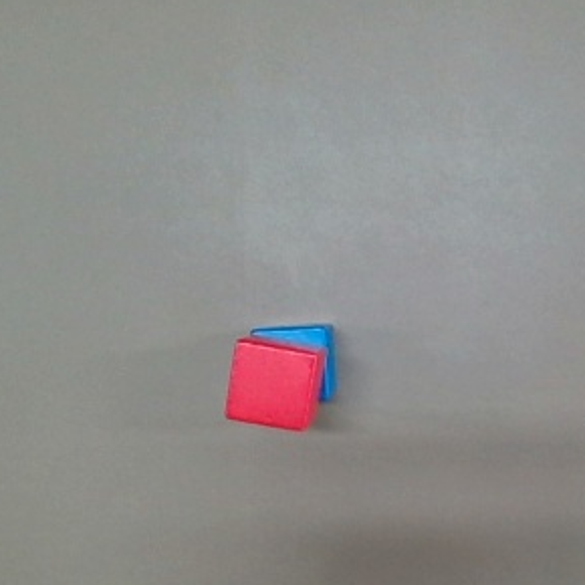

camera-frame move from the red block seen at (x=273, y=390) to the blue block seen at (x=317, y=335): 0.020 meters right, 0.036 meters up and 0.053 meters forward
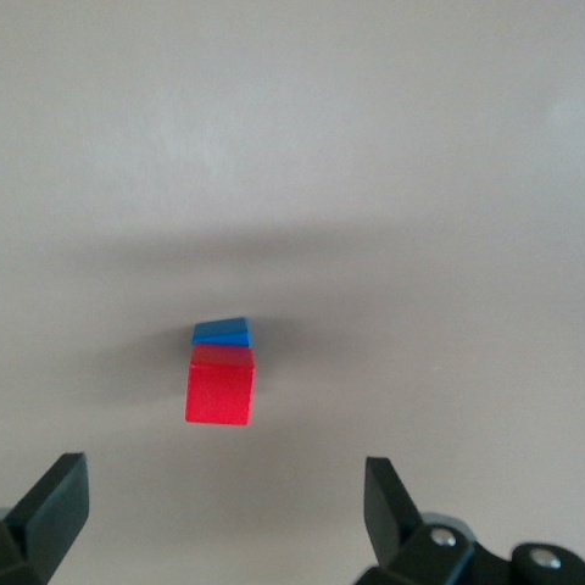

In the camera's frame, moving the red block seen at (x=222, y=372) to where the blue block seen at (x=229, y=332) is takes 0.002 meters right, 0.025 meters up and 0.057 meters forward.
